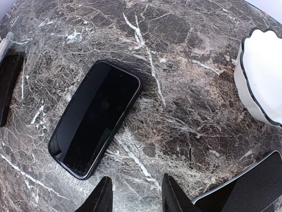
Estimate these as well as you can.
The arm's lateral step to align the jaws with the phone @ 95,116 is 2.0 inches left.
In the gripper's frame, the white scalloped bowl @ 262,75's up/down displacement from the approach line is 2.4 inches up.
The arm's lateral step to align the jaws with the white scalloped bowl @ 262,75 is 6.5 inches right.
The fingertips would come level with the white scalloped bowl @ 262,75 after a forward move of 3.6 inches.
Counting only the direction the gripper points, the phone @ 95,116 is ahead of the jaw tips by 3.7 inches.
